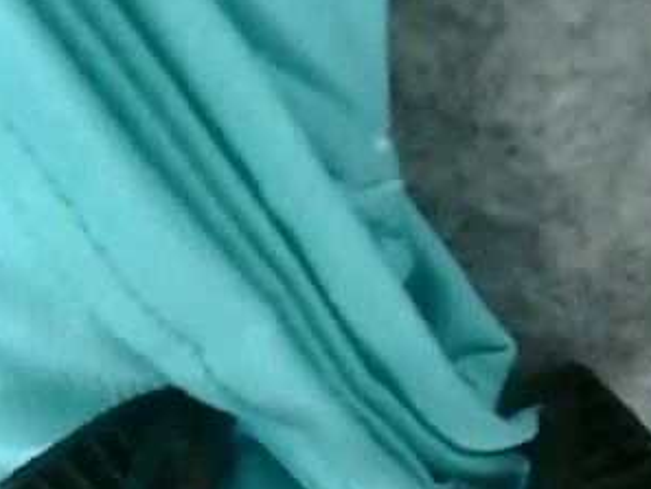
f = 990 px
Pixel (101,187) has a depth from the camera of 9.6 cm.
The z-distance from the camera to pixel (553,150) is 10.3 cm.
Pixel (23,158) appears at a camera distance of 9.6 cm.
